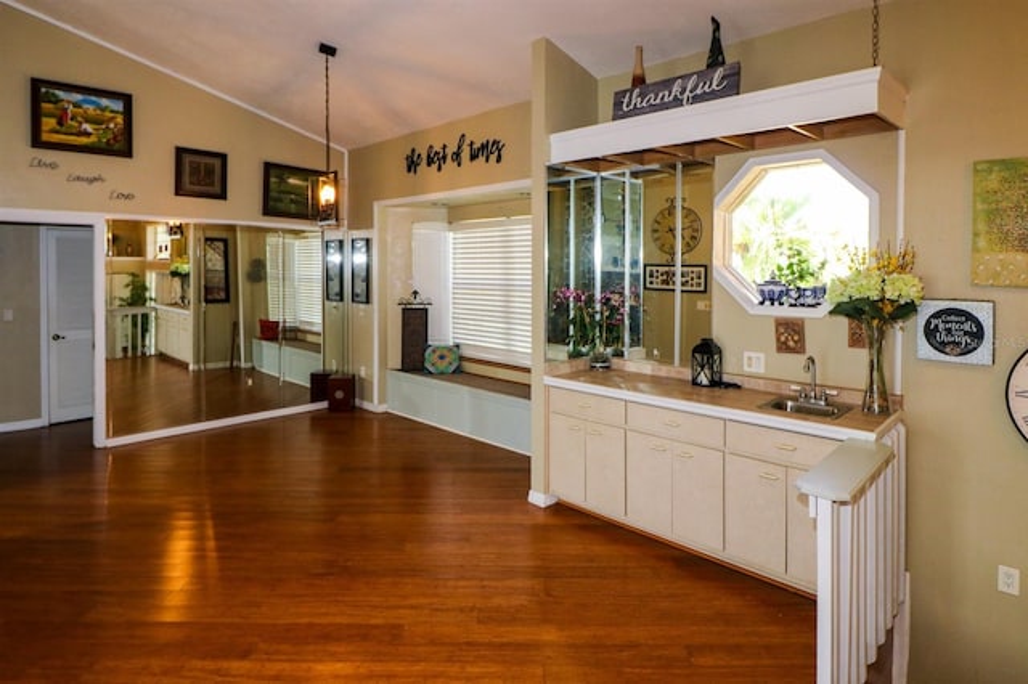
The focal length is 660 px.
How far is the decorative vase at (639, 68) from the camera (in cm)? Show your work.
Endpoints: (638, 45), (638, 86)
Real span ≈ 25.4 cm
Span in the image = 86 - 45 = 41 px
Depth = focal length * real span / span in the image = 660 * 25.4 / 41 = 408.9 cm
